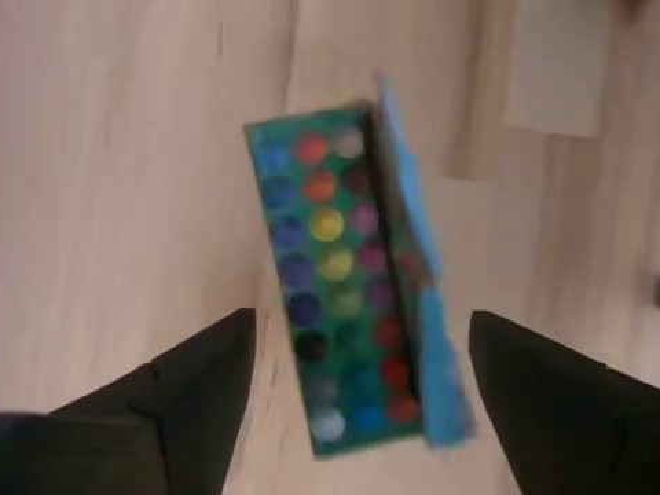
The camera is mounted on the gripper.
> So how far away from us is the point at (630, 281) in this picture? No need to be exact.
~19 cm.
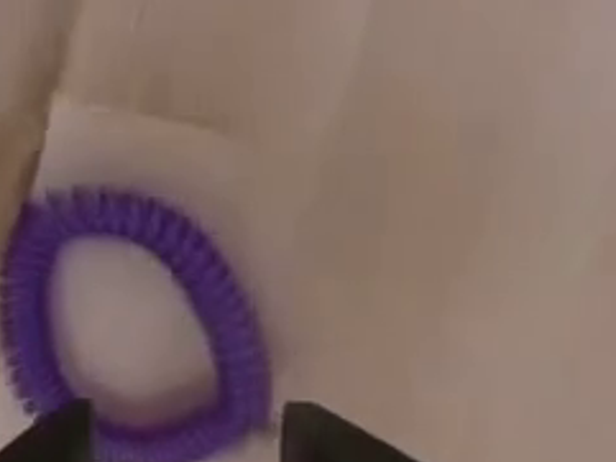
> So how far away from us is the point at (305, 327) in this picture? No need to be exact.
~15 cm.
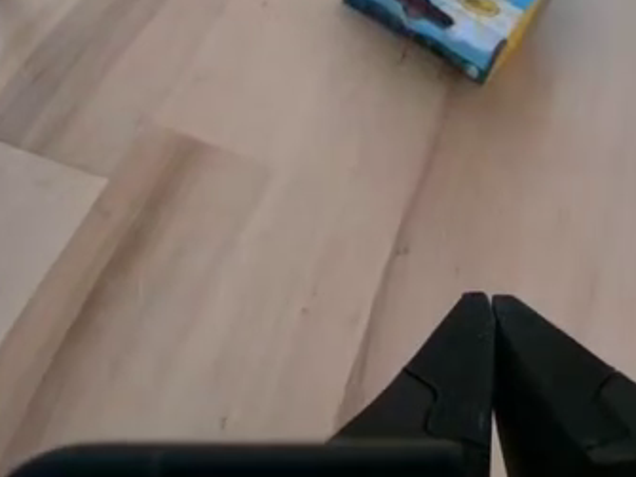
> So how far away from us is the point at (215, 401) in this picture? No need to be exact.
~18 cm.
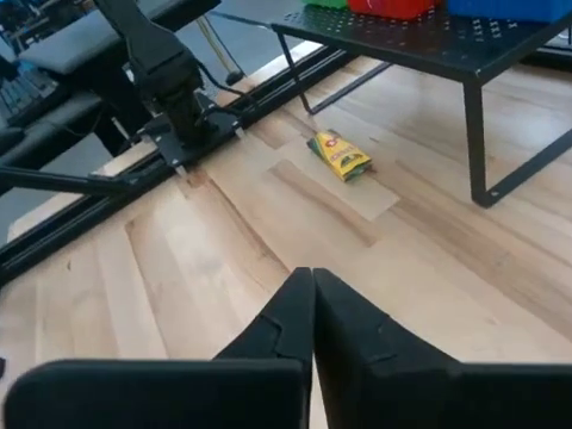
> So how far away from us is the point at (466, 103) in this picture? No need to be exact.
~29 cm.
